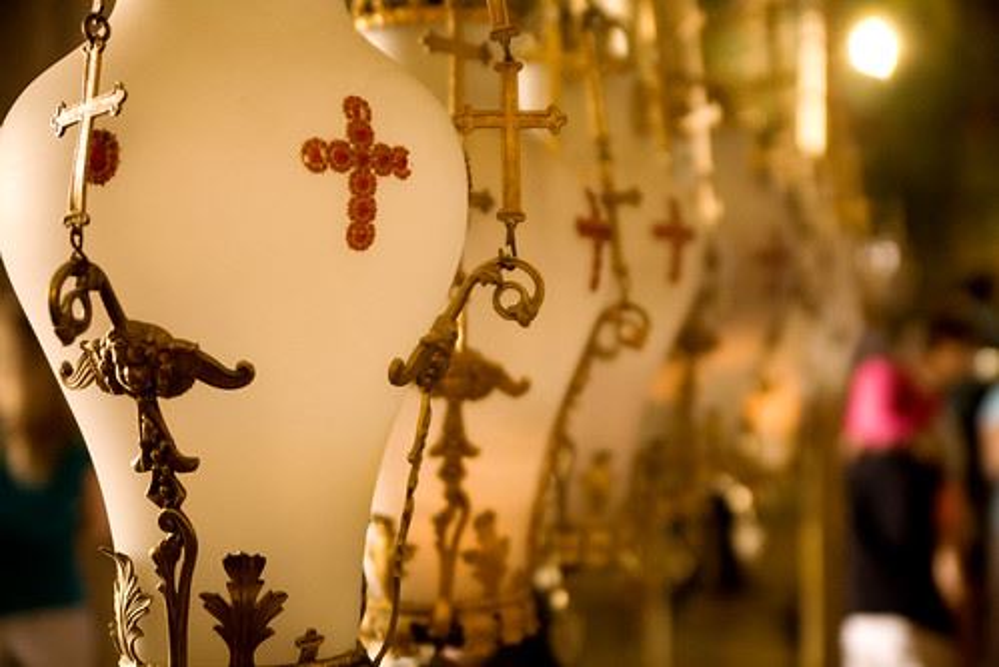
At its longest, the gold metal ornament near (561, 439) measures roughly 18 cm.
To grasp the red beaded ornament near (357, 169), the gripper must open about 5 cm.
The span of the red beaded ornament near (357, 169) along its longest direction is 8 cm.
Depth comparison of the gold metal ornament near (561, 439) and the red beaded ornament near (357, 169): the farther is the gold metal ornament.
